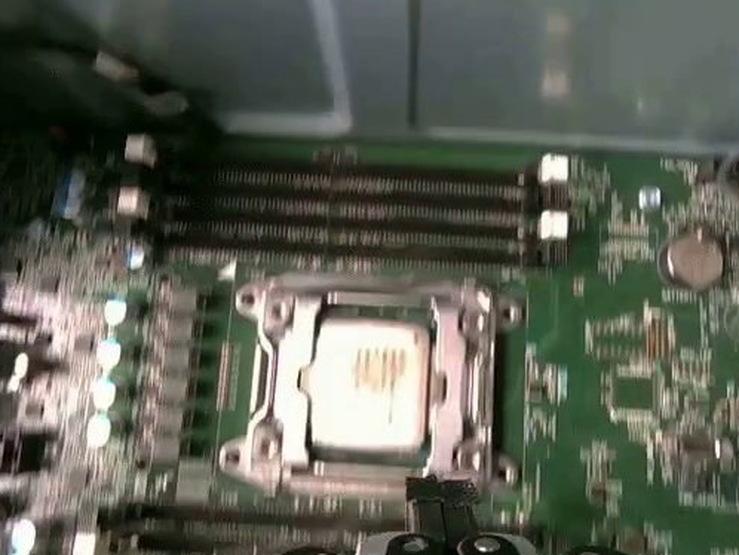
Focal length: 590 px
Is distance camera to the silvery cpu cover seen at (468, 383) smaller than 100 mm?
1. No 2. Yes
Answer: 1
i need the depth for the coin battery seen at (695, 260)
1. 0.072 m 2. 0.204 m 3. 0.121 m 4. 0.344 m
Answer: 2
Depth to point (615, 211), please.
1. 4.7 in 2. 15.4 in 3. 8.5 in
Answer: 3
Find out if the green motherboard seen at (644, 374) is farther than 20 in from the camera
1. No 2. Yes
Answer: 1
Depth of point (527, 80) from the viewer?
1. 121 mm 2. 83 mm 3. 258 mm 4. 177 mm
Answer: 4
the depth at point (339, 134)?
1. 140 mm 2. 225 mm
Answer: 2
